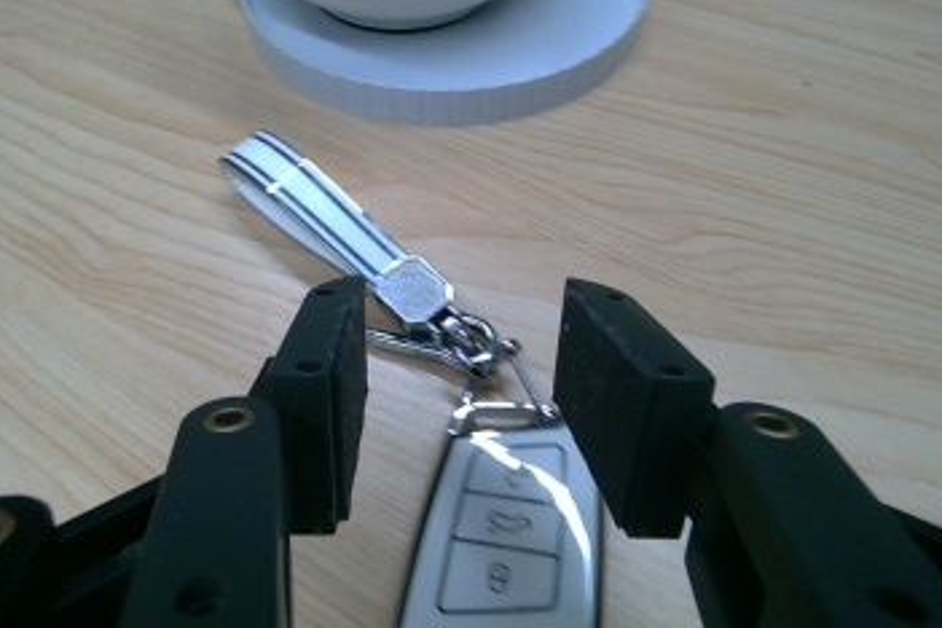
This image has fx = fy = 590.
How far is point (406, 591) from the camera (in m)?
0.116
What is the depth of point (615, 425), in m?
0.082
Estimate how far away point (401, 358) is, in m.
0.160
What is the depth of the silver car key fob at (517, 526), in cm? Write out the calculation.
True span ~ 3.6 cm
Endpoints: (425, 526), (599, 526)
Span in pixels = 599 - 425 = 174 px
Depth = focal length * true span / span in pixels = 590 * 3.6 / 174 = 12.2 cm
